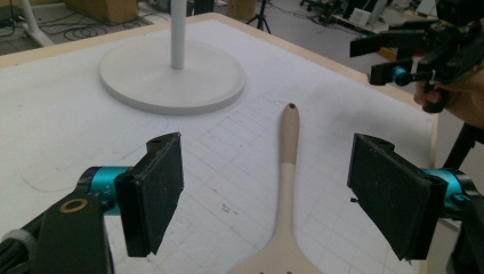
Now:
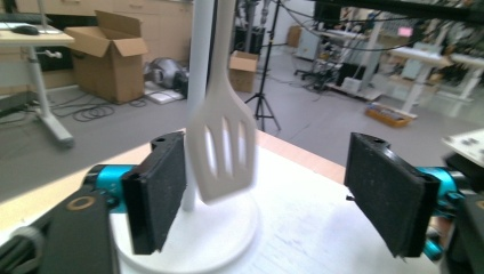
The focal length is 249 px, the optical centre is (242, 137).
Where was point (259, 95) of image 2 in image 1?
[260, 16]
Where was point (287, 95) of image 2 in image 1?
[290, 25]
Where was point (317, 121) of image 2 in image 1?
[320, 53]
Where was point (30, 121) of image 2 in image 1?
[18, 37]
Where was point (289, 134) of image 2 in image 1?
hidden
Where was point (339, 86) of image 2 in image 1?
[347, 18]
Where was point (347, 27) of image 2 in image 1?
out of view
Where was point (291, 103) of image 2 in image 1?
[294, 33]
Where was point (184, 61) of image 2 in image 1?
out of view
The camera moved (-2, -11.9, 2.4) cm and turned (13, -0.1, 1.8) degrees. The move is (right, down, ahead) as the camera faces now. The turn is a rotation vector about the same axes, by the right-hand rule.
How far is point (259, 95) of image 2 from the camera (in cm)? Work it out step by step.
Same point in image 1: (260, 16)
Lens distortion: small
Corrected for the turn = (260, 16) rotated by (-13, 0.1, -1.8) degrees = (256, 79)
Parallax in y = 79 - 95 = -16 px
Pixels from centre = 79 - 137 = -58 px
Depth = (focal length · move down - pixels from centre · move ahead) / parallax = (249 · (-11.9) - (-58) · 2.4) / (-16) = (-2963.1 - (-139.2)) / (-16) = -2823.9 / (-16) = 176.5 cm
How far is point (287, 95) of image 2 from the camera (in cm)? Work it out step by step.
Same point in image 1: (290, 25)
Lens distortion: small
Corrected for the turn = (290, 25) rotated by (-13, 0.1, -1.8) degrees = (285, 86)
Parallax in y = 86 - 95 = -9 px, too small to triangulate
Depth by eye ≈ 305.9 cm
